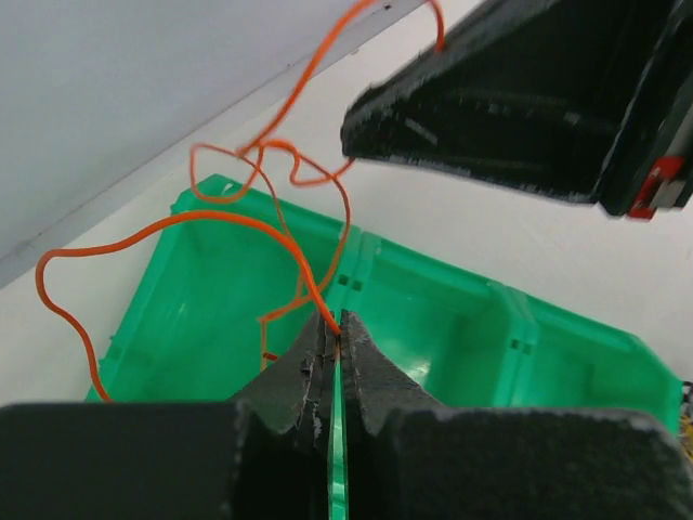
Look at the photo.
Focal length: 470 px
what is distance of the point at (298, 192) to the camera 0.400 m
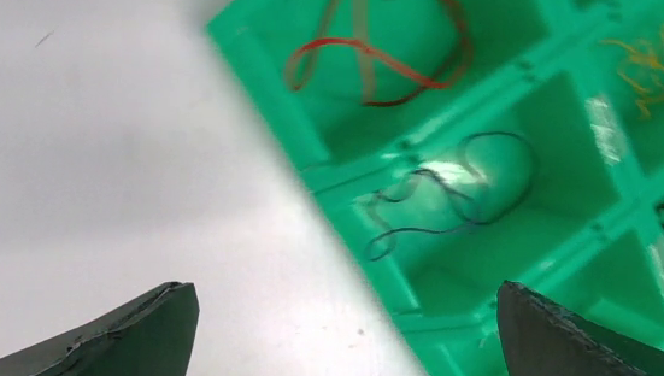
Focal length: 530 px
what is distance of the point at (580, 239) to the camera 0.338 m
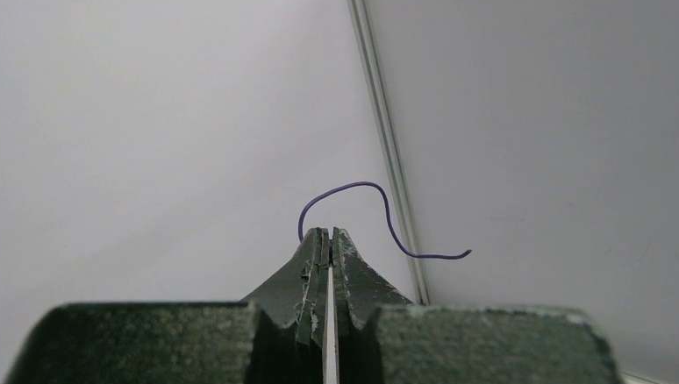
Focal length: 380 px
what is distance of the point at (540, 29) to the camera 0.587 m
